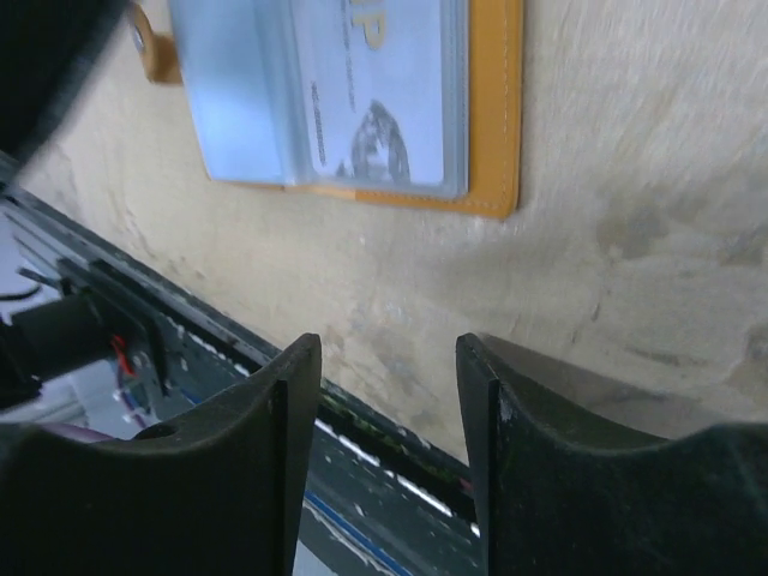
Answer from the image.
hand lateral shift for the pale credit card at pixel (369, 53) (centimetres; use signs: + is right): -0.5
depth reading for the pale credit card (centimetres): 13.0
